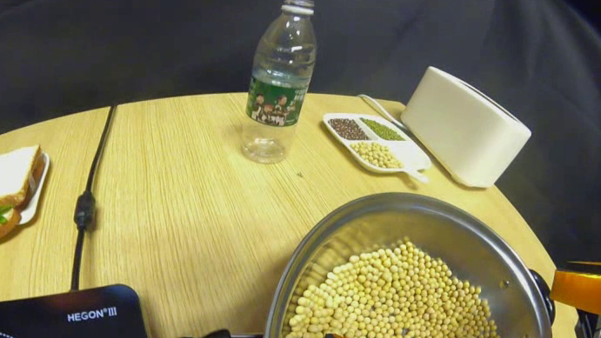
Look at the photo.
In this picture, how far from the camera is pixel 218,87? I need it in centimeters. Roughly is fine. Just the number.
47
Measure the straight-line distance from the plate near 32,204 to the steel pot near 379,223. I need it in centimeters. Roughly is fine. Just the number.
32
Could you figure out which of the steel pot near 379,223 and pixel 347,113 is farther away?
pixel 347,113
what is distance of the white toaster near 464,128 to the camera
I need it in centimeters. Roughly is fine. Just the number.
39
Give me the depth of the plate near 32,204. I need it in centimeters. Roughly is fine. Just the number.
16
